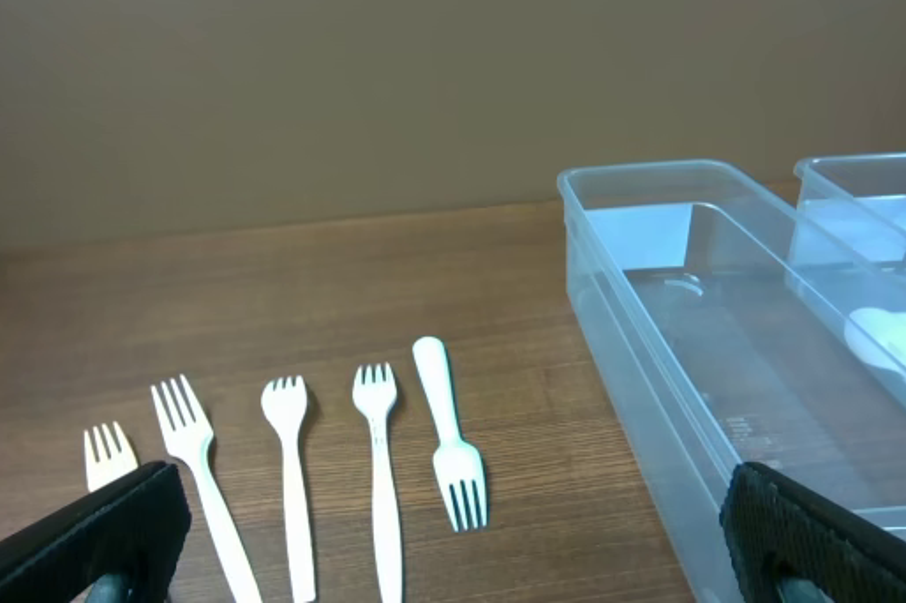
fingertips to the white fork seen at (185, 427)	317 millimetres
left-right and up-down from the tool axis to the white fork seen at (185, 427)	171 millimetres to the left, 163 millimetres down
